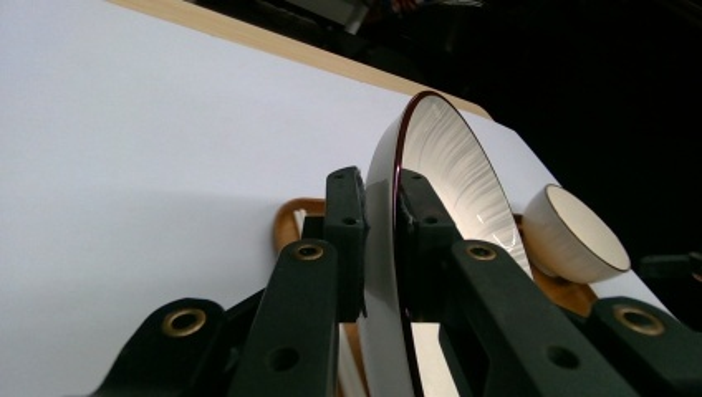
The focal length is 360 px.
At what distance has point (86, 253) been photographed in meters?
0.18

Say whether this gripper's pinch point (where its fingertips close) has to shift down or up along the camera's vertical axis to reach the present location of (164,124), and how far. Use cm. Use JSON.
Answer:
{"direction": "up", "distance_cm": 5.7}

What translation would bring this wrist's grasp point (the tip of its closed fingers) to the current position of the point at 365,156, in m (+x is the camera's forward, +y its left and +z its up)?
(0.268, -0.005, 0.047)

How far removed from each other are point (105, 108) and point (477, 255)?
0.904 feet

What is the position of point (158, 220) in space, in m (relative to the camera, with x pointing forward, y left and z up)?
(0.213, 0.115, -0.013)

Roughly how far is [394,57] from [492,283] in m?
1.25

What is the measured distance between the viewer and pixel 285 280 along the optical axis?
0.07 meters

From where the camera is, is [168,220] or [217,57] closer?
[168,220]

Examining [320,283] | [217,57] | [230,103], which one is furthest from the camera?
[217,57]

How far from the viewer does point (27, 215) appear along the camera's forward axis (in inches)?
7.01

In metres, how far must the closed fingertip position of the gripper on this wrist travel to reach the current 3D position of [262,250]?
0.15

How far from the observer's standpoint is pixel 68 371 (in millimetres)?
149

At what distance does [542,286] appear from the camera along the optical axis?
38.6 cm

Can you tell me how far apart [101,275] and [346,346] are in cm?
13.9

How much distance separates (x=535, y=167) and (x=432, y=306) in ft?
2.14

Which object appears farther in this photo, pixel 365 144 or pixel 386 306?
pixel 365 144

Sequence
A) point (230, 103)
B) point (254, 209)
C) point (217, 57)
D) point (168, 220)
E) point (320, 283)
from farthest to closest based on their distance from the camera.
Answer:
point (217, 57) > point (230, 103) > point (254, 209) > point (168, 220) > point (320, 283)

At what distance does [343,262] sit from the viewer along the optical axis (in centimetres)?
8.2

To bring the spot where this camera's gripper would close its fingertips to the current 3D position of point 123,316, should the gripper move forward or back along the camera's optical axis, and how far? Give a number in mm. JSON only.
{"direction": "forward", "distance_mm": 60}

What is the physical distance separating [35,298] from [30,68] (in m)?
0.17

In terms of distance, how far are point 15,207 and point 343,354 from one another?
189 mm

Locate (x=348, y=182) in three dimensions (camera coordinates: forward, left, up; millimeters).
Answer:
(102, 1, 5)

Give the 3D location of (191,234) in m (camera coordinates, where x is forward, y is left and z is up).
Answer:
(0.218, 0.097, -0.022)

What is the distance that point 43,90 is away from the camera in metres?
0.23

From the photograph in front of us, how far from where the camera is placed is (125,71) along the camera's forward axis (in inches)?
11.11

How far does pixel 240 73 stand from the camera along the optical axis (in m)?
0.36
